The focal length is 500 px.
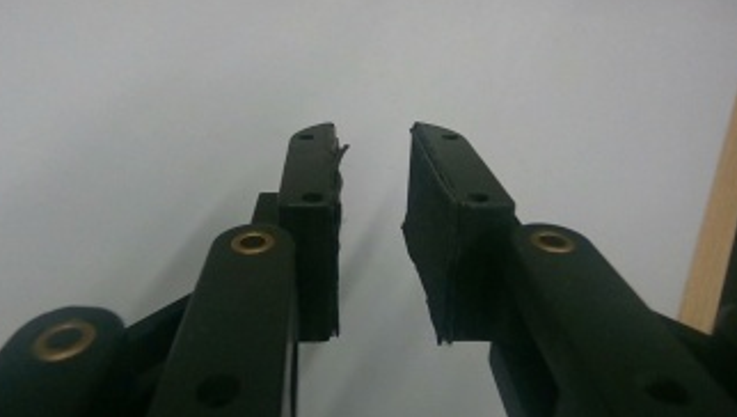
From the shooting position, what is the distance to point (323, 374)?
0.410 feet

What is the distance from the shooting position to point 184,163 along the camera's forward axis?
5.44 inches

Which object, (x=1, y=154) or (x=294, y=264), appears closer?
(x=294, y=264)

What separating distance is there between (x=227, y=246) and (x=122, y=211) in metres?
0.070

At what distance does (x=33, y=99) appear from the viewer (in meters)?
0.134

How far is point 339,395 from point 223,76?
10.0 centimetres

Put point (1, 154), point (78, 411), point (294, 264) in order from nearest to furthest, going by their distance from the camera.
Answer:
point (78, 411)
point (294, 264)
point (1, 154)

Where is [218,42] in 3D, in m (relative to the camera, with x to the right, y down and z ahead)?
(-0.049, -0.054, 0.157)

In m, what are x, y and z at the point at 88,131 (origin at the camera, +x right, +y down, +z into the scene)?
(-0.079, -0.022, 0.134)

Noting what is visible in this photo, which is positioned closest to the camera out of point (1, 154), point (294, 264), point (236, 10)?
point (294, 264)

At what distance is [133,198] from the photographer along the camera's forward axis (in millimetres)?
131

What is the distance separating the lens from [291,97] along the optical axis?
0.156 m

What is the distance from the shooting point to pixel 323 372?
12.5cm

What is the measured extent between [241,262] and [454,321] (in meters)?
0.036

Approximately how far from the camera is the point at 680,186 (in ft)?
0.591

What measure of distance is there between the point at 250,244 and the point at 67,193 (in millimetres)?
79

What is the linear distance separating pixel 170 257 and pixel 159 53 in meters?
0.067

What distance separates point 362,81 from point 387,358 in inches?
3.53

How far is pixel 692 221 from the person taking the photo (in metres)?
0.175

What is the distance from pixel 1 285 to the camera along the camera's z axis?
114 millimetres

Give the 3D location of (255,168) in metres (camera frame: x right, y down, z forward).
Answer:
(-0.033, -0.012, 0.143)

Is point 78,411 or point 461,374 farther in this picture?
point 461,374

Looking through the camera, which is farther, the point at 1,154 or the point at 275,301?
the point at 1,154
